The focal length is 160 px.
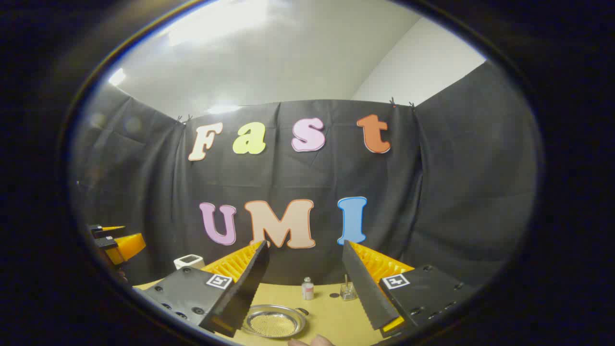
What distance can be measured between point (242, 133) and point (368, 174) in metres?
0.814

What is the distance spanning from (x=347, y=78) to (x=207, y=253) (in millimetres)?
3075

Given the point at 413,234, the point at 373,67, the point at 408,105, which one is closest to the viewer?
the point at 413,234

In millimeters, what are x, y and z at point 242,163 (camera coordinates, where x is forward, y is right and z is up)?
(834, -378, 85)

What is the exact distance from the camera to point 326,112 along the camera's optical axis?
91.2 cm

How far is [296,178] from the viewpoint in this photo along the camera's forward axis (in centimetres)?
82.0

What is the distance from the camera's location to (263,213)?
0.785 metres

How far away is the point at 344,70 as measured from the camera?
1.854 meters

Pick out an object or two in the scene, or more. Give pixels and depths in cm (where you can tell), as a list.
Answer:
- pot [274,323]
- clear glass holder [346,290]
- small white bottle [308,289]: 57.0 cm

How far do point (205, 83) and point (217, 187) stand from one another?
7.724ft

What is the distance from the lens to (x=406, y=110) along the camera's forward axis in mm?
919

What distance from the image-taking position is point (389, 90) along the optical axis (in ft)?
4.454

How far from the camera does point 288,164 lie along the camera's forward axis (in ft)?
2.736

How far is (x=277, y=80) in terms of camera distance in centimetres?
202.4

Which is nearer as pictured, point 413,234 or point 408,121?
point 413,234

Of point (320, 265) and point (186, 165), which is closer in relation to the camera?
point (320, 265)

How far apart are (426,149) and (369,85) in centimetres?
172.3

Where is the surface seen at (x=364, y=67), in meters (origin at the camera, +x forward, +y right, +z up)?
(1.715, 0.894, 1.949)
